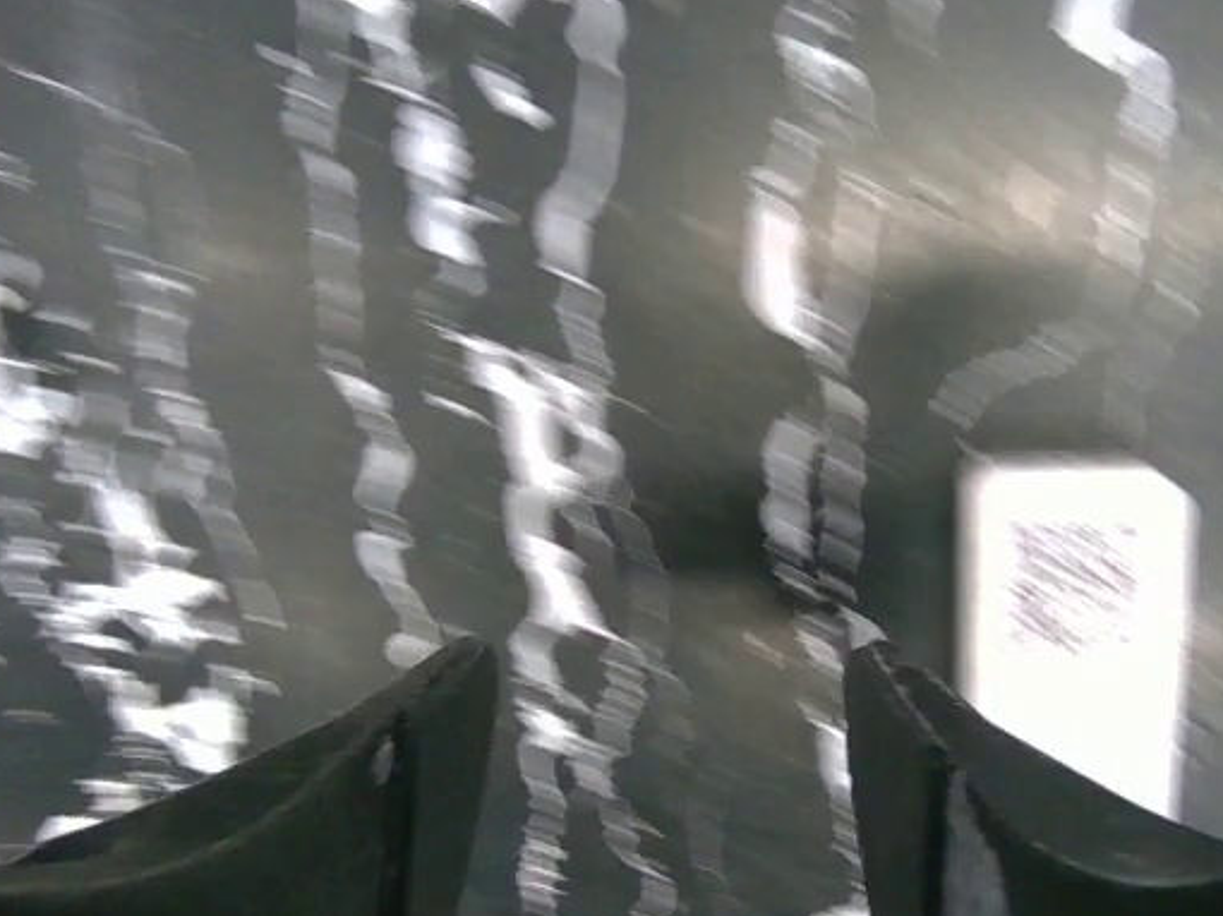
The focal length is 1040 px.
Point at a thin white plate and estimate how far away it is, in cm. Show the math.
Pixel: (1073, 521)
Edge pixels: (956, 630), (1187, 639)
Apparent size = sqrt((1187 - 956)^2 + (639 - 630)^2) = 231 px
True size ≈ 4.0 cm
Depth = focal length * true size / apparent size = 1040 * 4.0 / 231 = 18.0 cm
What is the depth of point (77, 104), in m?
0.218
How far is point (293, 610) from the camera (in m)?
0.236
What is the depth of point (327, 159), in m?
0.212
